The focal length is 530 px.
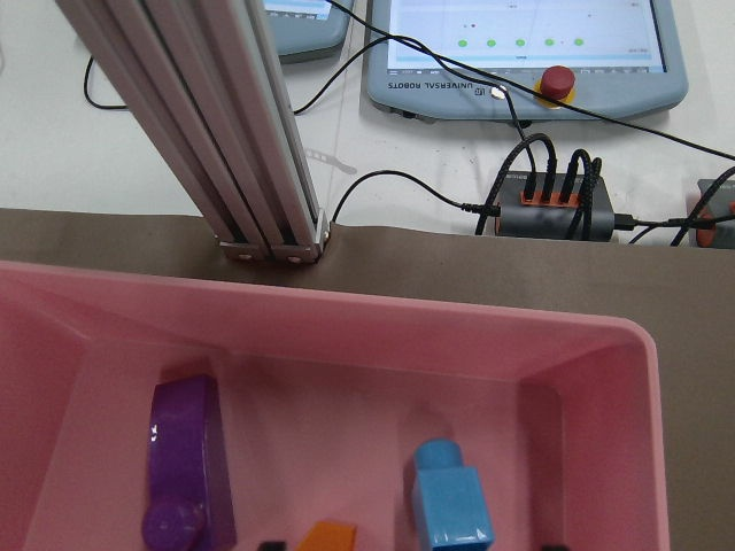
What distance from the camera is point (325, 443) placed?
31.4 cm

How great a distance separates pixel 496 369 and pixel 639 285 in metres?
0.118

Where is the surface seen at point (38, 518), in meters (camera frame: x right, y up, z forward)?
(-0.192, -0.142, 0.306)

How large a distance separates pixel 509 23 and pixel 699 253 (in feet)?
1.032

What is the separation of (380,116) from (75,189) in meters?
0.313

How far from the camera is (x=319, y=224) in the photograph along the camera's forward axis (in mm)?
343

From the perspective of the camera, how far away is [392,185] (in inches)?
19.93

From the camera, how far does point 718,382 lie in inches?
12.50

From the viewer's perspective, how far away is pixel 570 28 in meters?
0.531

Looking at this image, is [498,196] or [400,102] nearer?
[498,196]

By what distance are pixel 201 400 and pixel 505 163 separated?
0.832 feet

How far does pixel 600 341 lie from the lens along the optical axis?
0.247 m

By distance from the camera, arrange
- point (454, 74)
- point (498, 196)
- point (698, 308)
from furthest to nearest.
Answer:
point (454, 74), point (498, 196), point (698, 308)

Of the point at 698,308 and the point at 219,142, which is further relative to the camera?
the point at 698,308

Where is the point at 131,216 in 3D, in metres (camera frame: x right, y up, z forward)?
(-0.171, 0.042, 0.383)

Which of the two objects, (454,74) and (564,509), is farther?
(454,74)

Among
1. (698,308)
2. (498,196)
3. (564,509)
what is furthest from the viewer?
(498,196)

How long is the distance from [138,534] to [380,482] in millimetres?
140

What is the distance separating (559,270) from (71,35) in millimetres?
602

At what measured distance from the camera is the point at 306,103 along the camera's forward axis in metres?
0.551

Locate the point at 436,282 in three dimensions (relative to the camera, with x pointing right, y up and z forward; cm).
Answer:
(4.5, -0.6, 35.1)

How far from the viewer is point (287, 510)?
0.301 meters

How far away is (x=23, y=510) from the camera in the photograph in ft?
0.982
